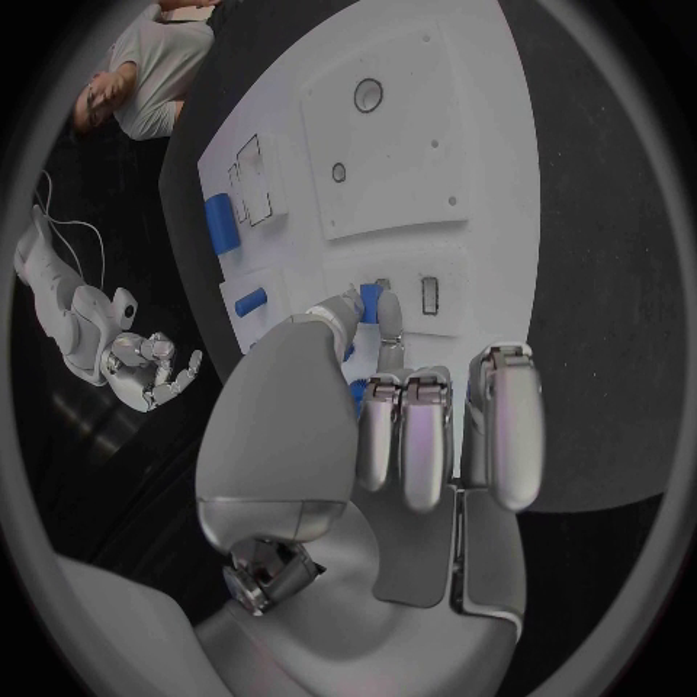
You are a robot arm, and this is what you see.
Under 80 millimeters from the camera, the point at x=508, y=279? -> no
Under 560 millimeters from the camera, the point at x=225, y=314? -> yes
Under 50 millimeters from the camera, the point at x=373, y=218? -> no
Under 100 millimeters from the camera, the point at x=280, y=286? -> no
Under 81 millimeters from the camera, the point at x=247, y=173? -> no
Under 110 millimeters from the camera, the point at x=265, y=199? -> no
